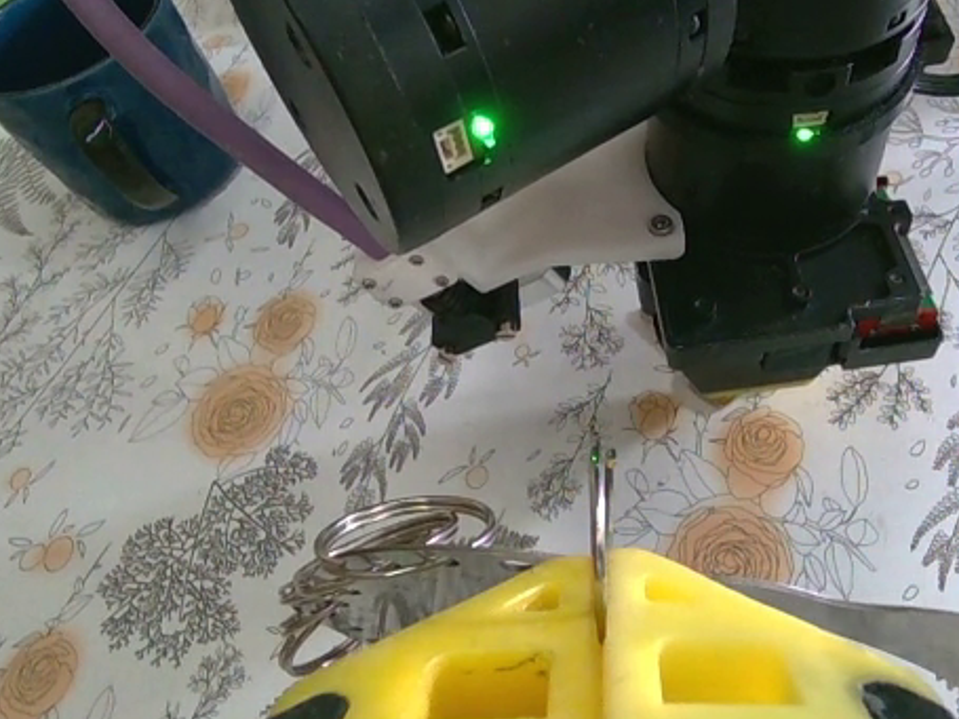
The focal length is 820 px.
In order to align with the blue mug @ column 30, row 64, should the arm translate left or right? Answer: left
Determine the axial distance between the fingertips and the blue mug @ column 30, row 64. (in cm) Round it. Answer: Roughly 31 centimetres ahead of the tips.
